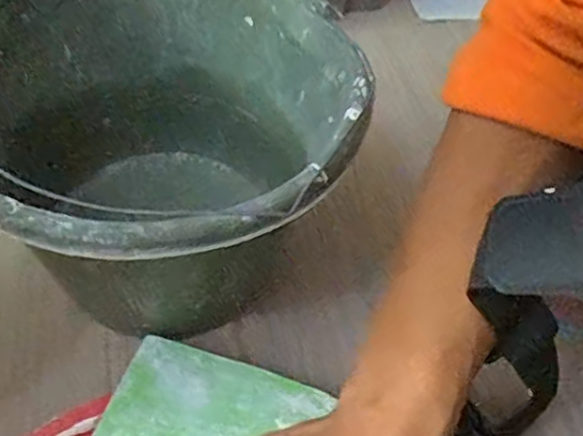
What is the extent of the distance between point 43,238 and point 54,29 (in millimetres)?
205

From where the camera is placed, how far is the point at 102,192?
0.478m

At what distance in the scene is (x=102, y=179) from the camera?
1.573 feet

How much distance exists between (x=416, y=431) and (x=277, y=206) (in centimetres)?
12.2

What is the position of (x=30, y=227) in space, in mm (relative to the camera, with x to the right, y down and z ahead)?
(-118, 5, 291)

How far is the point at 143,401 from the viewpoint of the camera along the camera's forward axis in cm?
38.7

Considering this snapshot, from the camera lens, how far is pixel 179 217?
0.295 meters

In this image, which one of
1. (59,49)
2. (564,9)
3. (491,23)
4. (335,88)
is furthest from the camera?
(59,49)

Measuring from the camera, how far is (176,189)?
48.2cm

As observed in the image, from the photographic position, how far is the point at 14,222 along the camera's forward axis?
0.292 meters

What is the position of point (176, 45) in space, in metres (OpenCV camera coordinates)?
(-0.083, -0.124, 0.478)

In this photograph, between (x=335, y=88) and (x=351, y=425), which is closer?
(x=351, y=425)

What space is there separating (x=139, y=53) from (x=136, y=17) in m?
0.027

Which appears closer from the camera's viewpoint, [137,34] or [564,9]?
[564,9]

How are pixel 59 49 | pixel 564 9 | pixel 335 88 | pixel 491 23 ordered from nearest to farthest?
pixel 564 9
pixel 491 23
pixel 335 88
pixel 59 49

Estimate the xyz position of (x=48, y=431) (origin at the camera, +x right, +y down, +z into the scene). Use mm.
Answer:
(-145, 128, 375)

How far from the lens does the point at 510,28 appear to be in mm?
308

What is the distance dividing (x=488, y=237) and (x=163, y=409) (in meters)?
0.221

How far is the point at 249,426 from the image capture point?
1.248 ft

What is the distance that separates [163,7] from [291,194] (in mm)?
220

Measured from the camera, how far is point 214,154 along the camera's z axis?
49.7cm

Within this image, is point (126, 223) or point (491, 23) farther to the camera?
point (491, 23)

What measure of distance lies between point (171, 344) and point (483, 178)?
0.222 m
